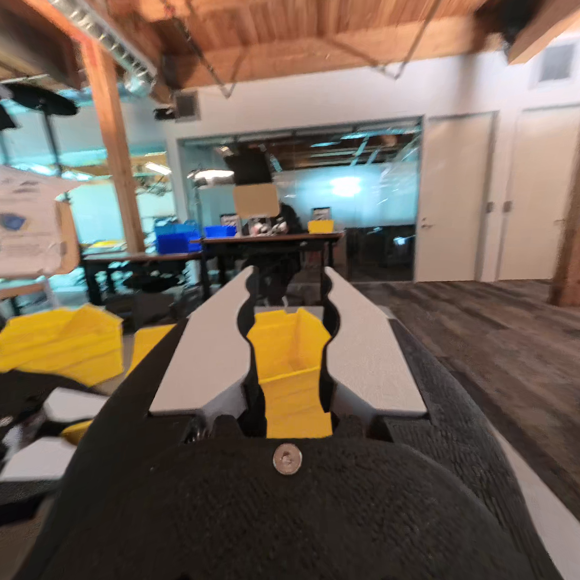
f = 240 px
I'm trying to figure out how much farther back point (112,246) is than point (404,402). Any idea (metres)?
3.97 metres
Which lies at the greater depth: point (4,377) or point (339,272)?
point (339,272)
Point (133,8) and point (144,94): which one is nearer to the camera?
point (133,8)
Please tell me the depth of point (26,200) as seen from the camera. I need it in metres.
0.71 metres
